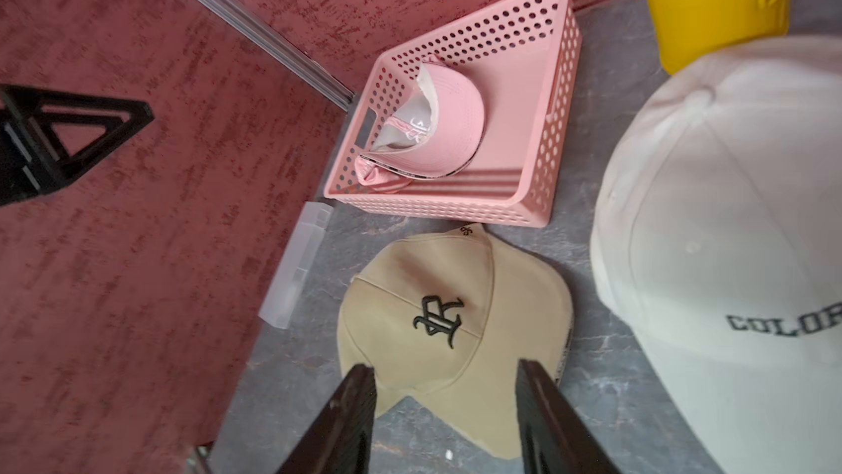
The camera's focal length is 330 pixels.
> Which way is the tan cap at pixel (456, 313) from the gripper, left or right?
To center on the tan cap at pixel (456, 313), the arm must translate right.
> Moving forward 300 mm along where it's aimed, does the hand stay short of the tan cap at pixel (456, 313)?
No
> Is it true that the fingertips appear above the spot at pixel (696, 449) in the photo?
Yes.
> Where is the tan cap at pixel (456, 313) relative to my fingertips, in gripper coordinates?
The hand-frame displacement from the fingertips to the tan cap at pixel (456, 313) is 12 mm right, 145 mm down and 168 mm forward.
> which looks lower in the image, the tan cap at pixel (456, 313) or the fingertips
The fingertips are lower in the image.
